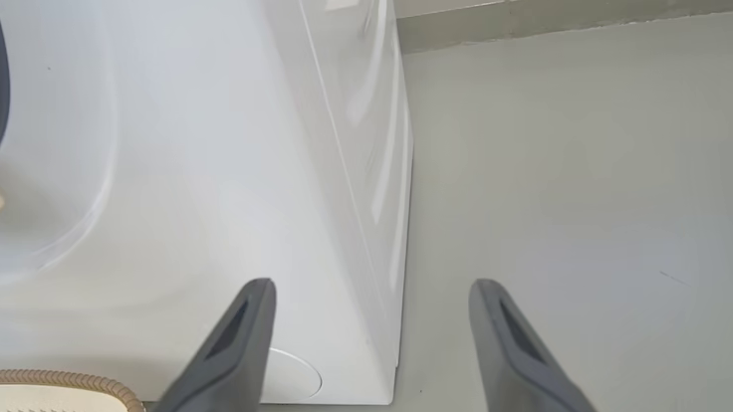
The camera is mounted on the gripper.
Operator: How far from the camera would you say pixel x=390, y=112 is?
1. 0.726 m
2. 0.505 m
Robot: 2.
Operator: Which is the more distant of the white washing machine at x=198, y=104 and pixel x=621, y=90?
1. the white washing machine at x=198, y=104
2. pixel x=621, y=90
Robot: 2.
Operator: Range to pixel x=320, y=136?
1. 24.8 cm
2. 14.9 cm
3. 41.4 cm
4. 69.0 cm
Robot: 1.
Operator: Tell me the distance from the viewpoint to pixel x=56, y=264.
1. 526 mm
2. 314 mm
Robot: 2.
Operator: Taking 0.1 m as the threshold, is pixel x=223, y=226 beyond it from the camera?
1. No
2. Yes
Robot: 2.
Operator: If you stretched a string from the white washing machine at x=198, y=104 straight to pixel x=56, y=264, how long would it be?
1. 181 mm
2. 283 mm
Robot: 1.
